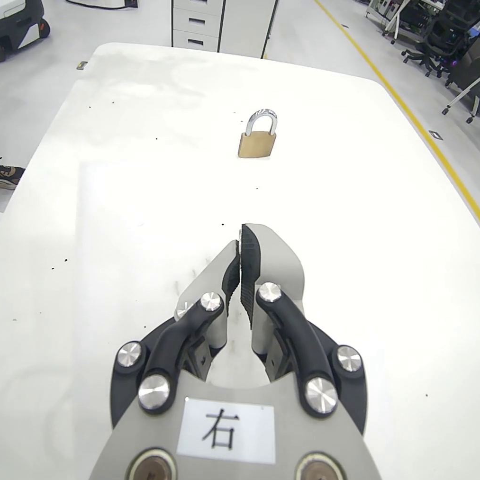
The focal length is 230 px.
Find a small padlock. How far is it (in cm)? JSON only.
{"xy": [256, 145], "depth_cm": 28.1}
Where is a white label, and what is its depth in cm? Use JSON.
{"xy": [216, 430], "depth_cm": 4.9}
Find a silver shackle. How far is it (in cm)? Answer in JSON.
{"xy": [258, 113], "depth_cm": 24.9}
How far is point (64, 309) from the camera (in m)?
0.174
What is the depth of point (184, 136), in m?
0.296
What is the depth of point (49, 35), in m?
1.700
